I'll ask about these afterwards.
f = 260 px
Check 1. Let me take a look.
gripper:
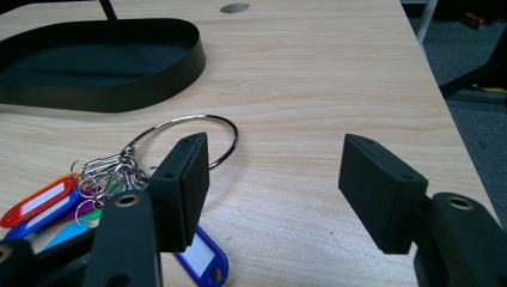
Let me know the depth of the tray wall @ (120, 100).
approx. 9.5 inches
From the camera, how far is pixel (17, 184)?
approx. 7.8 inches
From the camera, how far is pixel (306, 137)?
approx. 7.8 inches
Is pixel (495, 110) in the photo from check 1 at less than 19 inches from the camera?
nope
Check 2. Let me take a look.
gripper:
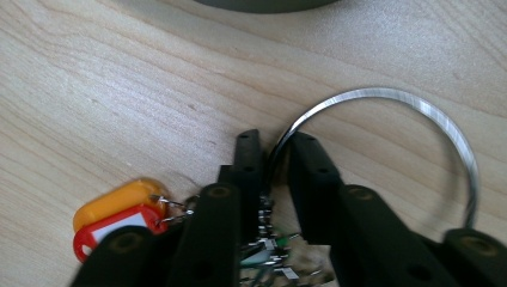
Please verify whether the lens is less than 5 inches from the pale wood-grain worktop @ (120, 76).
yep
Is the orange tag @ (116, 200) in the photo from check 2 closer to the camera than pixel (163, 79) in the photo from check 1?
yep
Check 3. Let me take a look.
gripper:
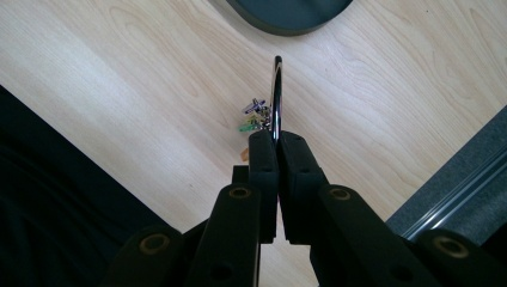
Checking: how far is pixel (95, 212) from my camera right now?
approx. 12.4 inches
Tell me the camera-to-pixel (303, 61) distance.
approx. 11.6 inches
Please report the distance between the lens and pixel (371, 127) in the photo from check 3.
approx. 12.3 inches
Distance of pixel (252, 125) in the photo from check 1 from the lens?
approx. 8.5 inches
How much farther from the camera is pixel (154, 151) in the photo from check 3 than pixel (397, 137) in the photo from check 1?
4.2 inches
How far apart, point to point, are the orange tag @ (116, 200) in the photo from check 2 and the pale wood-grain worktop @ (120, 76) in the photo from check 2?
approx. 2.1 inches
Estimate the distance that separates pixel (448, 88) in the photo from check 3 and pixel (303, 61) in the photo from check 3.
approx. 7.2 inches
